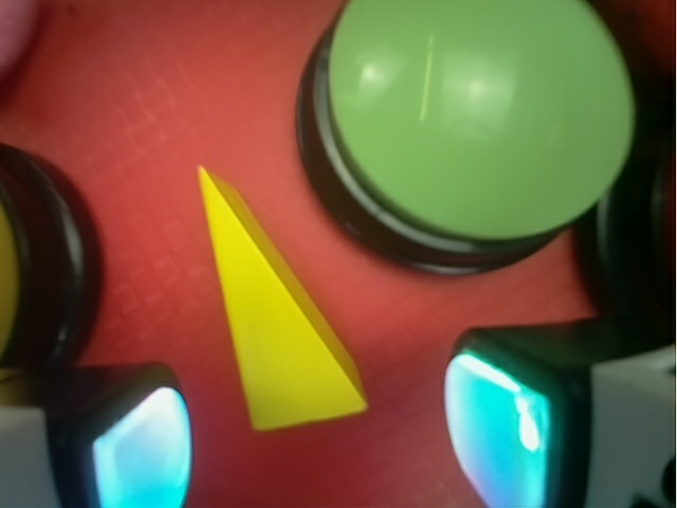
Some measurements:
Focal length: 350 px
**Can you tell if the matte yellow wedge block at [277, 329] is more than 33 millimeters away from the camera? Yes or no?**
Yes.

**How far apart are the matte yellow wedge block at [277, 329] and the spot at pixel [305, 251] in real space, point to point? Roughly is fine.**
34 millimeters.

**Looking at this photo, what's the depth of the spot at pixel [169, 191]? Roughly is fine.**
106 millimeters.

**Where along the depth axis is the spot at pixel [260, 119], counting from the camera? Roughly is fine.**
106 millimeters.

